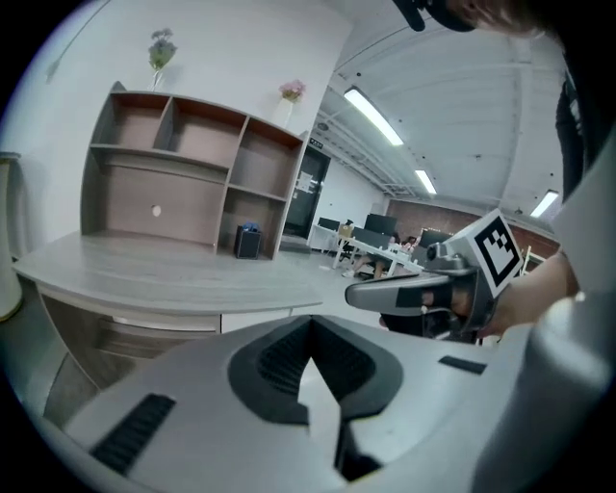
1. Camera-to-pixel (319, 238) range?
338 cm.
2. Pick the farther one: pixel (350, 134) or pixel (253, 158).
Pixel (350, 134).
3. does pixel (310, 272) sit closer to the lens than pixel (246, 149) does
Answer yes or no.
No.
4. what is distance between pixel (246, 149) and pixel (316, 135)
256 cm.
5. Is pixel (346, 132) at less than 88 cm from the camera? Answer yes or no.
No.
6. Could you tell me how far apart pixel (350, 134) and pixel (253, 158) really are?
220 cm.
7. Looking at this photo, what's the depth of pixel (316, 135)?
232 cm.
